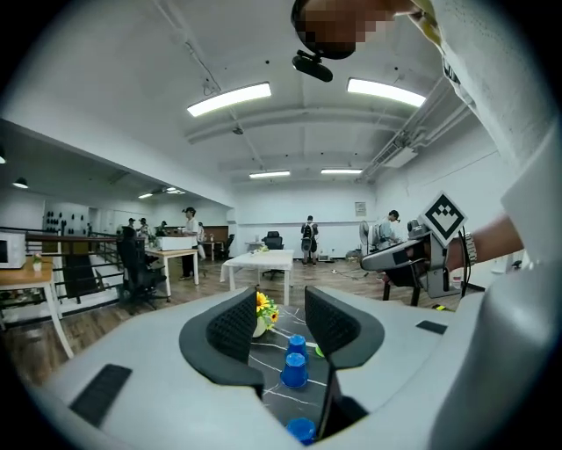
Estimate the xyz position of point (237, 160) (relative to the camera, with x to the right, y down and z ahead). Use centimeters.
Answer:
(-146.3, -218.0, 418.3)

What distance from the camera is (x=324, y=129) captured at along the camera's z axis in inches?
110.58

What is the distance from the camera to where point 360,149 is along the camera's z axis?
11.191 ft

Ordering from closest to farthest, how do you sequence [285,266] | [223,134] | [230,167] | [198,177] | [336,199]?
1. [285,266]
2. [223,134]
3. [198,177]
4. [230,167]
5. [336,199]

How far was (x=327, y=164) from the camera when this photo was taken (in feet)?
13.49

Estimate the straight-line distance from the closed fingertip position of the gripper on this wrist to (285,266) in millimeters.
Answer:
1473

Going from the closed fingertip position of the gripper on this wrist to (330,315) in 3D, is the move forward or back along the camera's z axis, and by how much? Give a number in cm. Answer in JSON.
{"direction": "back", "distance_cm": 4.4}

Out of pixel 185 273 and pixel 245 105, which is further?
pixel 185 273

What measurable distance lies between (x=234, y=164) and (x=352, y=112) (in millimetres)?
3887

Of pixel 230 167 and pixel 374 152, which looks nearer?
pixel 374 152

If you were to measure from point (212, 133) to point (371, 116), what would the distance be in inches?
148.51

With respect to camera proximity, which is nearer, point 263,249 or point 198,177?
point 263,249

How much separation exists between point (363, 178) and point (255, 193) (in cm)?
451.3

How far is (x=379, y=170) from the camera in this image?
4010 mm

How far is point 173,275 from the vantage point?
279.5cm

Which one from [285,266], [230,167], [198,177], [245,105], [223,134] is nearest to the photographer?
[285,266]

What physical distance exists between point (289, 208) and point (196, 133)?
3.97m

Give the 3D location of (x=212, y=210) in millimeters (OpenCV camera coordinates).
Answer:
(-3020, -595, 5491)

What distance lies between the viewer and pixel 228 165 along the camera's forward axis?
4.35 meters

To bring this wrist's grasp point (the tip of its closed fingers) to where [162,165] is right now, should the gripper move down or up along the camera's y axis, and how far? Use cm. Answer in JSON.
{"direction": "up", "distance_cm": 130.0}

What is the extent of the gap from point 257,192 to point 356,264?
4664mm

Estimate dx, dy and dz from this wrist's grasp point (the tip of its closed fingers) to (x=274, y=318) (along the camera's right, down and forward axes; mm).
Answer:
(-27, 262, 276)

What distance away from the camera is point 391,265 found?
0.17 metres

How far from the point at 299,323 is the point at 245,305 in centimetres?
58.4

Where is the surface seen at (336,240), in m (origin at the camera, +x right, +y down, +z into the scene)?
(2.217, 0.648, 4.955)

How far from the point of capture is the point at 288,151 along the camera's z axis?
383.1 cm

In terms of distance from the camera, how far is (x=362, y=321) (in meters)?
0.05
